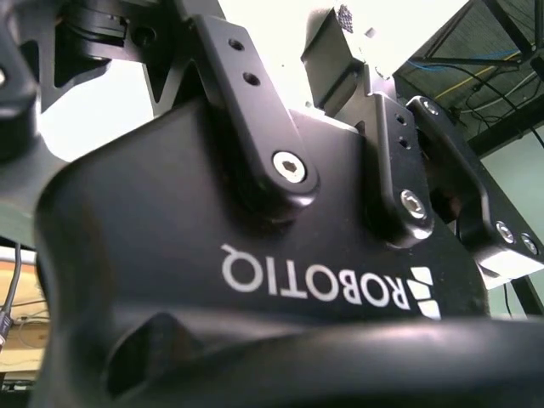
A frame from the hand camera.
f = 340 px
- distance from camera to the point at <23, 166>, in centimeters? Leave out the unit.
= 7.8
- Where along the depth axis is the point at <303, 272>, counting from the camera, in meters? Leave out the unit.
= 0.071
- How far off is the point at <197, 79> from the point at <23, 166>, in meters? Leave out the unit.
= 0.050
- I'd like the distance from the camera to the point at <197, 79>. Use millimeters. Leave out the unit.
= 98
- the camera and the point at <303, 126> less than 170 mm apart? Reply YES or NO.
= YES
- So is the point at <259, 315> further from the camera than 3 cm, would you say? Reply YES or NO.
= YES
